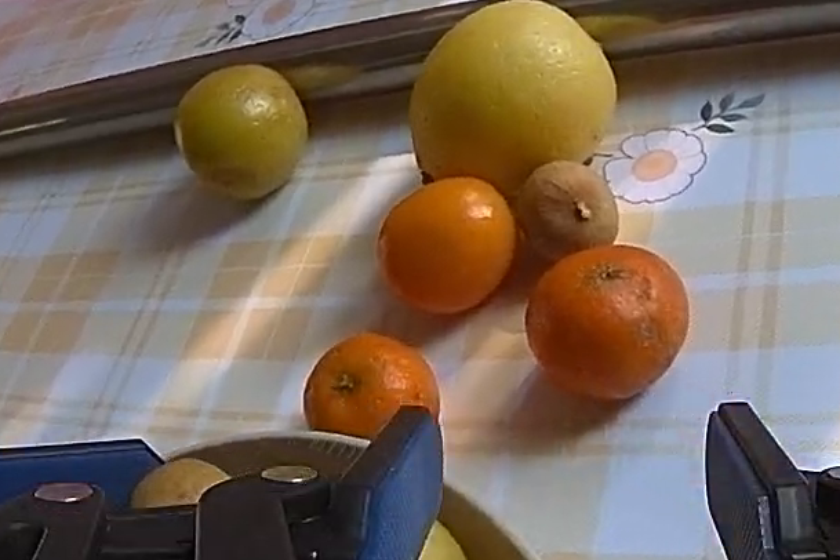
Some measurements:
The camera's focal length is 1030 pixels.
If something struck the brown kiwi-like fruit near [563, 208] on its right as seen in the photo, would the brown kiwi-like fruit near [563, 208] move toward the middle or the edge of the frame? the middle
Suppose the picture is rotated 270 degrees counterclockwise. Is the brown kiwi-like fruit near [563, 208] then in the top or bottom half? bottom
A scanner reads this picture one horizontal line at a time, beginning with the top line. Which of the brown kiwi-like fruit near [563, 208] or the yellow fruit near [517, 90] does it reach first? the yellow fruit
